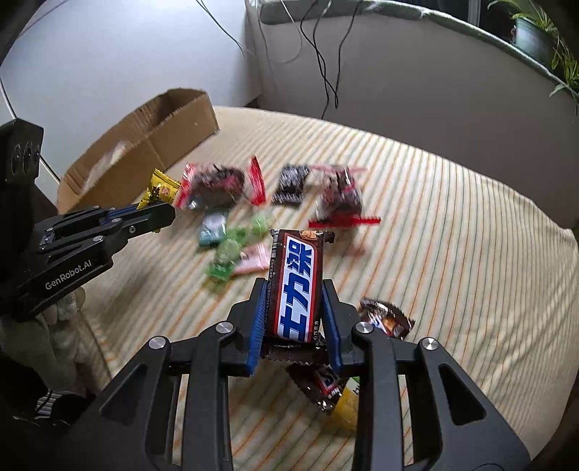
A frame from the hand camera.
Q: Which is closer: the point at [475, 304], the point at [149, 324]?
A: The point at [475, 304]
Q: Estimate the true distance between the point at [157, 201] and the black sachet at [291, 183]. (in cm)
(Use 'null' if it's out of view.)
A: ~11.8 centimeters
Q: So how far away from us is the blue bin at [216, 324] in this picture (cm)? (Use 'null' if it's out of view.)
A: null
Q: Quick check: how far is the pink packet at [255, 259] from the point at [401, 91] (cm)? (Use 'null' if it's out of view.)
A: ~51.1 centimeters
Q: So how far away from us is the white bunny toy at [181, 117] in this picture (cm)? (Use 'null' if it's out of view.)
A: null
Q: What's the depth to the yellow packet at [161, 188] (cm)? (Use 'null' if it's out of view.)
A: ~14.8 centimeters
